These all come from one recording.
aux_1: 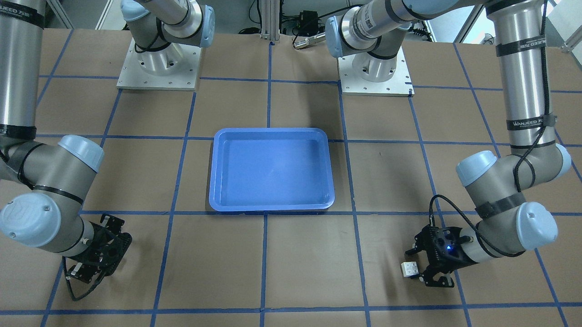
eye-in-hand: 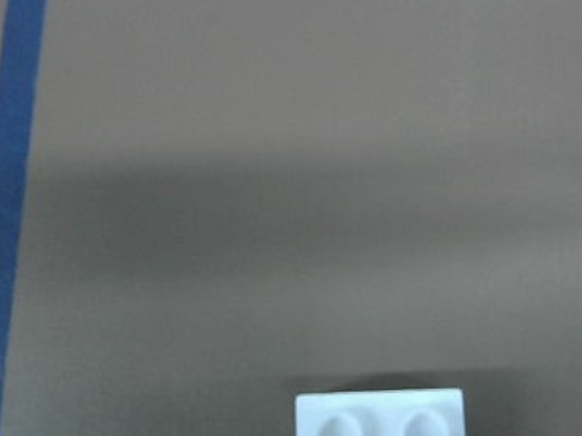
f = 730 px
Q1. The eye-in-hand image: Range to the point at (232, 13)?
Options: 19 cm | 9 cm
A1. 19 cm

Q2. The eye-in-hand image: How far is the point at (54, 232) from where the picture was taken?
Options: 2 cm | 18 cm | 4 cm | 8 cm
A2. 18 cm

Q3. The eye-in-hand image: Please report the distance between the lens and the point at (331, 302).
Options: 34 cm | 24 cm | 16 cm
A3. 16 cm

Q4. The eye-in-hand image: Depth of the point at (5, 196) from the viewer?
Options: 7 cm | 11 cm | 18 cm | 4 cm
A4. 18 cm

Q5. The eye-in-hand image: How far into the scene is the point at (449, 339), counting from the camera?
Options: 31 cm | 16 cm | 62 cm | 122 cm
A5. 16 cm

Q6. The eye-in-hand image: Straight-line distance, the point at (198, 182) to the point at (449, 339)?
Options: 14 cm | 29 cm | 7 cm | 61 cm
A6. 7 cm

